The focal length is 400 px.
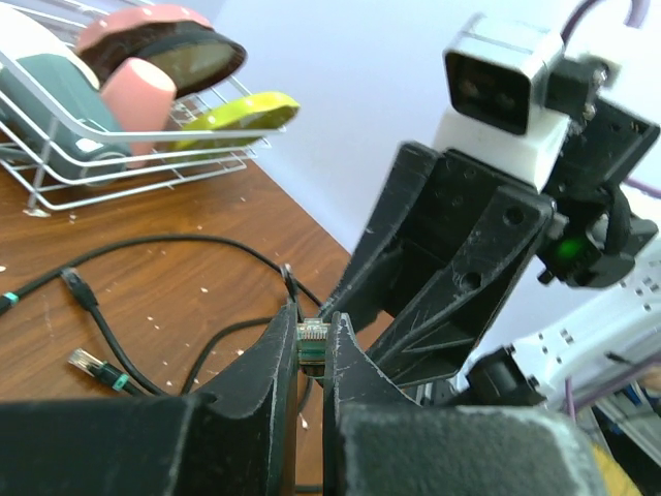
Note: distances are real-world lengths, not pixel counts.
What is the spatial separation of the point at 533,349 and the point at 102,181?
20.37 inches

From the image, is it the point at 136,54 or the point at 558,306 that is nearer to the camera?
the point at 136,54

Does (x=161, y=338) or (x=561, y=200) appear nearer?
(x=561, y=200)

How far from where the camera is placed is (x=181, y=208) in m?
0.53

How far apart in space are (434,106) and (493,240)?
621 mm

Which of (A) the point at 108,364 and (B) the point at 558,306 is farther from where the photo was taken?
(B) the point at 558,306

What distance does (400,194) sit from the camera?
0.652 feet

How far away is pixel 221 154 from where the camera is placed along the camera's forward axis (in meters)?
0.59

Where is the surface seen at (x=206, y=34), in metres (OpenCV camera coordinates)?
(-0.167, -0.276, 0.509)

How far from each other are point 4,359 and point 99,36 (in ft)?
1.27

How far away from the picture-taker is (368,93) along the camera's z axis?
755 millimetres

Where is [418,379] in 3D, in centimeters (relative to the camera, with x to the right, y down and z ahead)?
(4.1, 6.4, 20.0)

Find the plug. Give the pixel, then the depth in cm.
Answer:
(312, 341), 12.9 cm

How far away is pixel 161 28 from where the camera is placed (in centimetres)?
49.0

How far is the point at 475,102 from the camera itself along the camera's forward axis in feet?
0.60

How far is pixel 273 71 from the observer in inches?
31.27

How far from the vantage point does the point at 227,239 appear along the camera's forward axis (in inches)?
21.28

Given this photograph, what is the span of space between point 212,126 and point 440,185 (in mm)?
350
